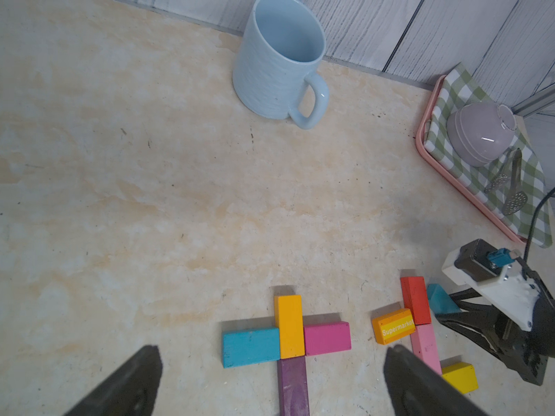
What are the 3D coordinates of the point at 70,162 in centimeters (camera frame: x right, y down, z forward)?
(-21.0, -4.3, 22.7)

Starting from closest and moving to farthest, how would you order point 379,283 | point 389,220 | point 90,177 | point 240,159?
point 90,177 → point 240,159 → point 379,283 → point 389,220

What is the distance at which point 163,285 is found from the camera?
22.8 centimetres

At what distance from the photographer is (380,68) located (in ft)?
1.513

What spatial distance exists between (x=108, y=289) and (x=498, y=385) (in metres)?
0.553

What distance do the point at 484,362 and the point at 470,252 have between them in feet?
0.752

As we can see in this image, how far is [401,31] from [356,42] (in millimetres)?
75

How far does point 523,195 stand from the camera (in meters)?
0.466

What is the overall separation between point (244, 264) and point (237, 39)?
30.7 centimetres

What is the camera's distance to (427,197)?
41.4cm

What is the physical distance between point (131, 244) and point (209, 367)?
0.141 m

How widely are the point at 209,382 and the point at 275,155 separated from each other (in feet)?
0.846

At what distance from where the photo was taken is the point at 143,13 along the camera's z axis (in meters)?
0.304

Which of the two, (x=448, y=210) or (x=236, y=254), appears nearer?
(x=236, y=254)

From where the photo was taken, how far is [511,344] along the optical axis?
0.258 m

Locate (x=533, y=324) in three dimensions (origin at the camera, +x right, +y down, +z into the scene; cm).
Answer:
(27.2, 11.7, 25.8)

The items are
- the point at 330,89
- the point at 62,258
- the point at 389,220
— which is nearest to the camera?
the point at 62,258

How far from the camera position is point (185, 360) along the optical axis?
8.58 inches

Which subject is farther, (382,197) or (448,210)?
(448,210)

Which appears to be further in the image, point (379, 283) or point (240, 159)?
point (379, 283)

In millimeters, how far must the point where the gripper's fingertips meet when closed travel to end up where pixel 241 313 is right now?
169

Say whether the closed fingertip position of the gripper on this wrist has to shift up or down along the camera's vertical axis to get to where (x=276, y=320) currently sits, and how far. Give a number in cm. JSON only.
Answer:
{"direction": "down", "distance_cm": 6.3}

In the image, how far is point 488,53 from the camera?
0.477 metres

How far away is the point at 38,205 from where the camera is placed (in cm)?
20.7

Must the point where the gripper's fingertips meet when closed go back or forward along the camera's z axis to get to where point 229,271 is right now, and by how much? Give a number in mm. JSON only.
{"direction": "forward", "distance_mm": 164}

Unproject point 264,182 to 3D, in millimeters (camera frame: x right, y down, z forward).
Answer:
(-17, -29, 303)

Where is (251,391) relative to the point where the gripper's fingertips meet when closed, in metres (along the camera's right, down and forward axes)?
(-0.022, 0.124, 0.140)
